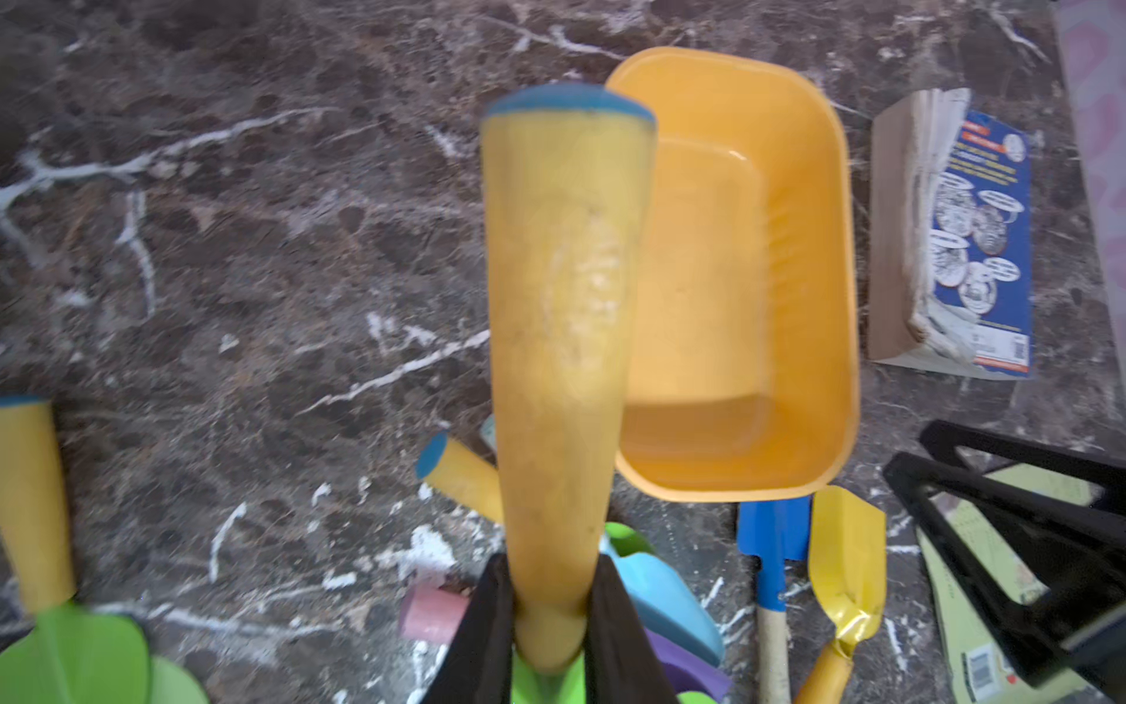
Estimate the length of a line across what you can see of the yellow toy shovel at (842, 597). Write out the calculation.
True span: about 5.1 cm
Endpoints: (815, 595), (884, 601)
Apparent span = sqrt((884 - 815)^2 + (601 - 595)^2) = 69 px
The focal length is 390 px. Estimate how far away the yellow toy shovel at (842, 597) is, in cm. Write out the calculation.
Distance from the camera = focal length * true span / apparent span = 390 * 5.1 / 69 = 28.8 cm
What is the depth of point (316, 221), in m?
0.253
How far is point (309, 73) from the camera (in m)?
0.260
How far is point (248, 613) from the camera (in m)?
0.230
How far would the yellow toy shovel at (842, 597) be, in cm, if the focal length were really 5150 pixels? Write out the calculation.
Distance from the camera = focal length * true span / apparent span = 5150 * 5.1 / 69 = 380.7 cm
